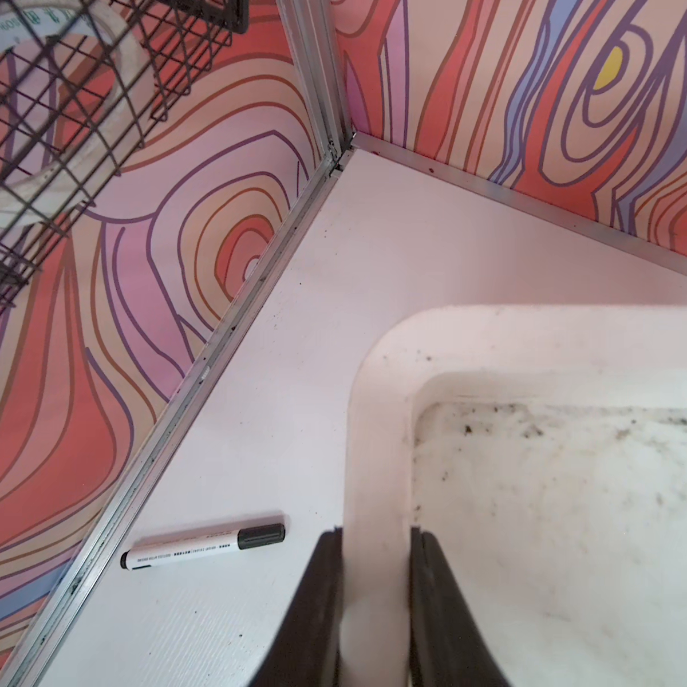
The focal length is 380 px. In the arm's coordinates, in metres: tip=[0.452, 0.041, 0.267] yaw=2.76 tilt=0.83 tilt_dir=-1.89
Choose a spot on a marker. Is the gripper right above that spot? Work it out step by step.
Marker: at (250, 537)
Going straight down, the gripper lands at: (394, 508)
Gap right in the image: about -0.123 m
Gap up in the image: about -0.023 m
Image right, in the arm's axes = (cos(yaw), sin(yaw)) = (cos(2.76), sin(2.76)) = (-0.928, 0.372)
Image up, in the arm's axes = (-sin(yaw), cos(yaw)) = (-0.372, -0.928)
Move = gap right * image right + gap up * image up = -0.123 * (-0.928, 0.372) + (-0.023) * (-0.372, -0.928) = (0.123, -0.024) m
Goal = tip + move = (0.452, 0.041) + (0.123, -0.024) = (0.575, 0.017) m
Distance to move = sqrt(0.123^2 + (-0.024)^2) = 0.125 m
Lined up (within 0.02 m)? 0.125 >= 0.02, so no
